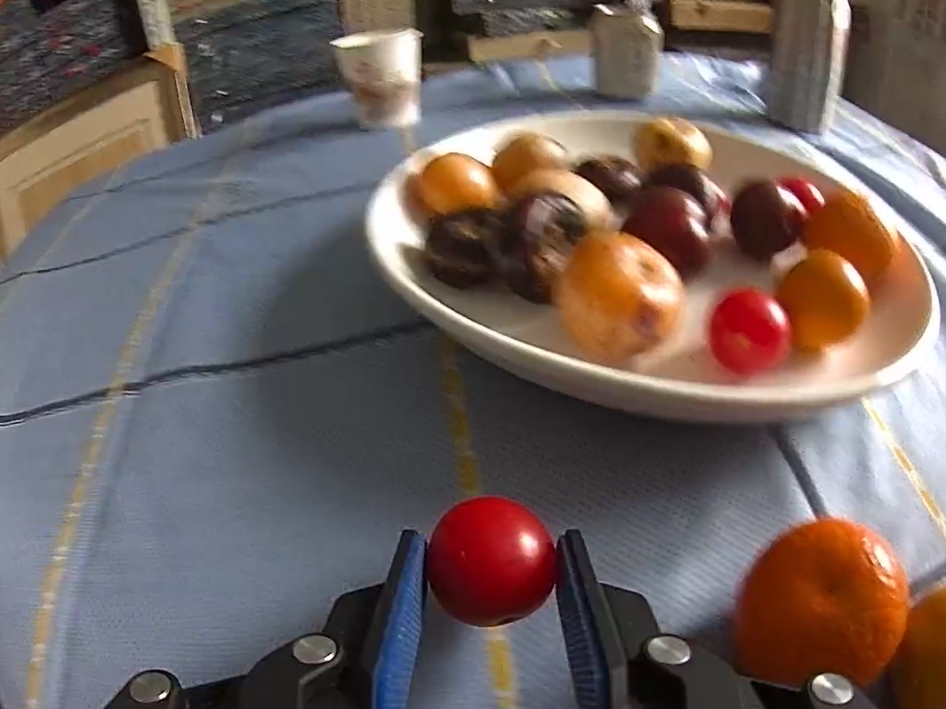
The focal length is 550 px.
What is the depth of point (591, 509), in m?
0.159
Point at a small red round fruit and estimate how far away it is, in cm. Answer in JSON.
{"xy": [493, 560], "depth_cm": 11.0}
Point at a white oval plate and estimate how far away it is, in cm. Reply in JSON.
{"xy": [677, 395], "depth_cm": 13.6}
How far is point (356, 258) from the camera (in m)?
0.264
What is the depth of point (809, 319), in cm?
17.2
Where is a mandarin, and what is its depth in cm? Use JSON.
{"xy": [821, 600], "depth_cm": 9.7}
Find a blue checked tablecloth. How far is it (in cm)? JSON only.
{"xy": [184, 451], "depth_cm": 18.4}
